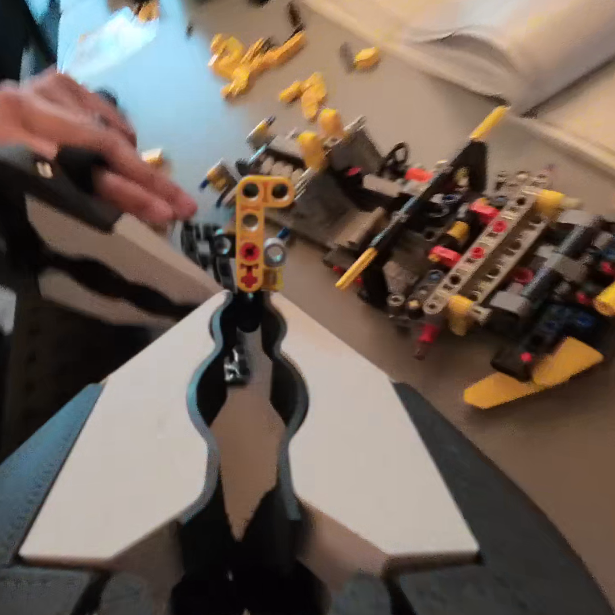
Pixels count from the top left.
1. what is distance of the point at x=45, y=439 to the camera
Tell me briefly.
Around 7.5 cm.
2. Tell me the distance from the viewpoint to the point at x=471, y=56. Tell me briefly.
I'd estimate 29.4 cm.
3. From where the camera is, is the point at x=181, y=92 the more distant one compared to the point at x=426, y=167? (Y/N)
Y
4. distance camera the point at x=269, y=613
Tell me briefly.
I'd say 17.9 cm.
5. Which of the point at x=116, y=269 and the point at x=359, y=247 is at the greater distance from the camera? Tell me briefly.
The point at x=359, y=247, it's more distant.
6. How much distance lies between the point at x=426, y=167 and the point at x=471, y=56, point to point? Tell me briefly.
About 6.9 cm.
